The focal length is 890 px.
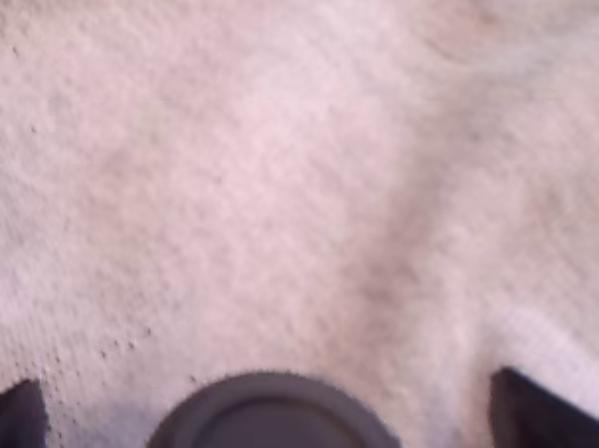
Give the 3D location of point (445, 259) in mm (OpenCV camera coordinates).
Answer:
(28, 7, 174)

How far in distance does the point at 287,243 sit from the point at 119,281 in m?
0.03

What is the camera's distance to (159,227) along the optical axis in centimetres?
16.9

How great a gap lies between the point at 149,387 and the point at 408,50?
106mm

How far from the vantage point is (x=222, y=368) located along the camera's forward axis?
153 mm

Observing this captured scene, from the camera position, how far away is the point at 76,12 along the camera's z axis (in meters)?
0.20

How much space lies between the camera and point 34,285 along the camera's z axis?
157 mm

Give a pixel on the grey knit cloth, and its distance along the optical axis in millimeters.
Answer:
(244, 115), 191 millimeters

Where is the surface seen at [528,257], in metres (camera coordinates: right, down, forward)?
(0.044, 0.006, 0.177)

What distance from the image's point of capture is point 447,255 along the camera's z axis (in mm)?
175

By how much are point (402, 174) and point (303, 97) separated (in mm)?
29

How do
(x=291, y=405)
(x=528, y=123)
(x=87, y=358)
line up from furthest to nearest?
(x=528, y=123) > (x=87, y=358) > (x=291, y=405)

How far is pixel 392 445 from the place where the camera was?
11.3 cm

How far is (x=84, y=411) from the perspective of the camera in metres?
0.14

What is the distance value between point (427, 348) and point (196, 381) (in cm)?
4.1

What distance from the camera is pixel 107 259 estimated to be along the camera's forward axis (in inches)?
6.43

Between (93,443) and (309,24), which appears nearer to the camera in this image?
(93,443)

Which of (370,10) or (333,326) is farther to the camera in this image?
(370,10)
